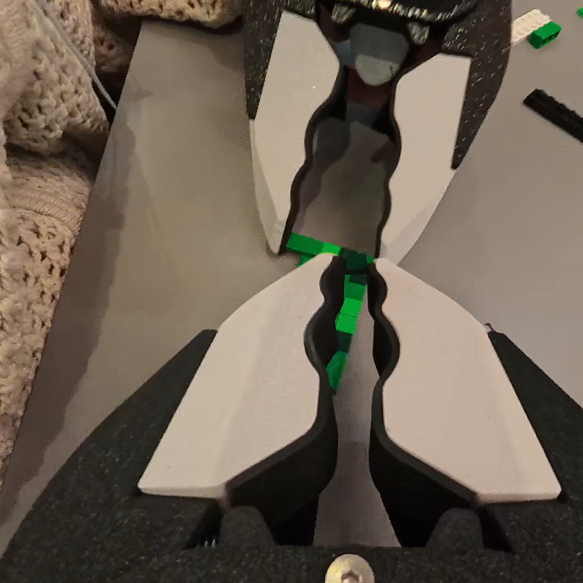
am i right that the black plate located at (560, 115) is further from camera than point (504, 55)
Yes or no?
yes

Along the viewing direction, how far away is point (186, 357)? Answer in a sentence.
Point (186, 357) sits about 0.091 metres away.

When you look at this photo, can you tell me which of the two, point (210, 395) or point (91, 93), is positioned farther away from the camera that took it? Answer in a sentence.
Point (91, 93) sits farther back.

